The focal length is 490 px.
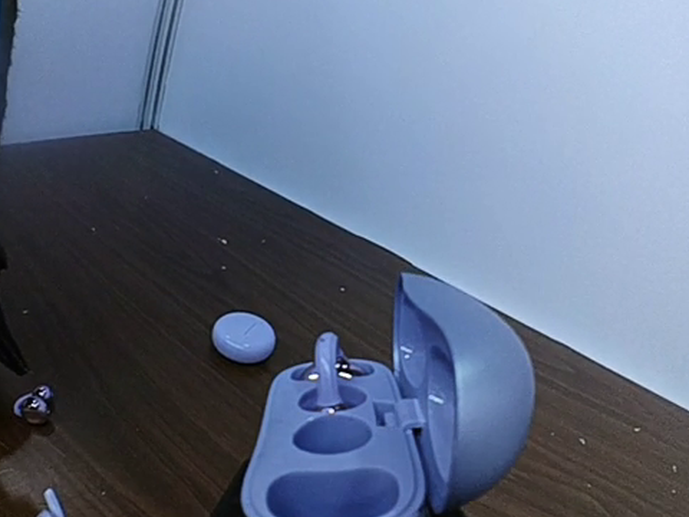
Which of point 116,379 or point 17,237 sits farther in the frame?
point 17,237

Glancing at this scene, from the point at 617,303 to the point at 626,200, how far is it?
121 mm

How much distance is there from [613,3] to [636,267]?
0.299m

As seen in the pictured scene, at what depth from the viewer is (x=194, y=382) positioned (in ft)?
1.070

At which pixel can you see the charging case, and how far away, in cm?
(335, 470), 7.0 cm

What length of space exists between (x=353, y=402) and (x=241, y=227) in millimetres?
489

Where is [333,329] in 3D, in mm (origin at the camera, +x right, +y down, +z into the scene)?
(-10, 64, 437)

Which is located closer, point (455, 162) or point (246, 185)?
point (455, 162)

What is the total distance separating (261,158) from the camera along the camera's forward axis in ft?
2.345

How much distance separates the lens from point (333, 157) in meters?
0.653

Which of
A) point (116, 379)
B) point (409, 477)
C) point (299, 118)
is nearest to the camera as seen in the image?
point (409, 477)

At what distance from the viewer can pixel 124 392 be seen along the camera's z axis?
0.966 feet

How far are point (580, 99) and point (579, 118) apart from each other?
0.021 metres

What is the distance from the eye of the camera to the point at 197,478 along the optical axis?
0.258 m

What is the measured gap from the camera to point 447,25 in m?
0.532

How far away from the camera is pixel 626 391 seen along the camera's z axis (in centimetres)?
47.4

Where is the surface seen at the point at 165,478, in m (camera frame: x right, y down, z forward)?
(-0.102, 0.129, 0.250)

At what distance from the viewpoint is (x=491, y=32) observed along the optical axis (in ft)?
1.667

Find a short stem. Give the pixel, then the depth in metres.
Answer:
[327, 362], 0.097 metres
